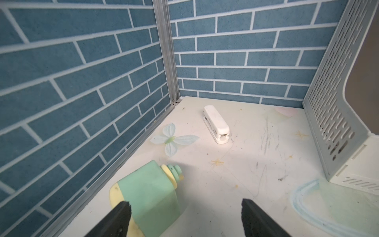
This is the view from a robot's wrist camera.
To line the hand up with the file rack at pixel (327,103), how far left or right, and how far up or down? Use millimetres. -> Translate 275 millimeters right and 12 millimeters up.
What is the distance between the camera and the file rack at pixel (327,103)? Use millimetres. -> The file rack at pixel (327,103) sits about 255 millimeters away.
